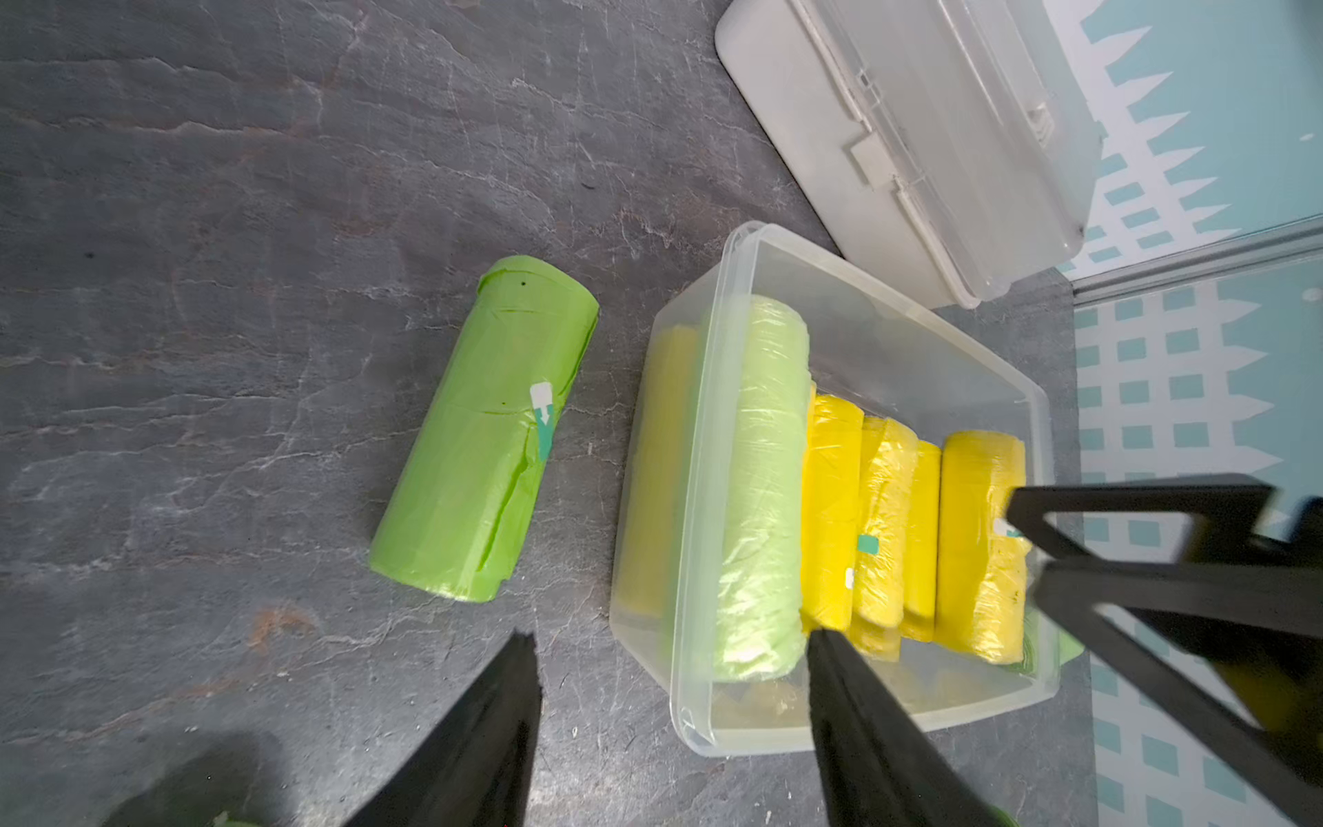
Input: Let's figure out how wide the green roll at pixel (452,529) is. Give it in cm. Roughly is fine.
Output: To fit around the green roll at pixel (452,529), the fingers should spread 5 cm.
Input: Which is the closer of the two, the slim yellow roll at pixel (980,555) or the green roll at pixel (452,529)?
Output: Comparing the slim yellow roll at pixel (980,555) and the green roll at pixel (452,529), the smaller distance from the camera belongs to the green roll.
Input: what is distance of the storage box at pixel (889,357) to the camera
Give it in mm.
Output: The storage box at pixel (889,357) lies at roughly 301 mm from the camera.
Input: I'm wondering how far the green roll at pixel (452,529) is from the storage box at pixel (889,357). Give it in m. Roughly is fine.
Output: In the real scene, the storage box at pixel (889,357) and the green roll at pixel (452,529) are separated by 0.27 m, point to point.
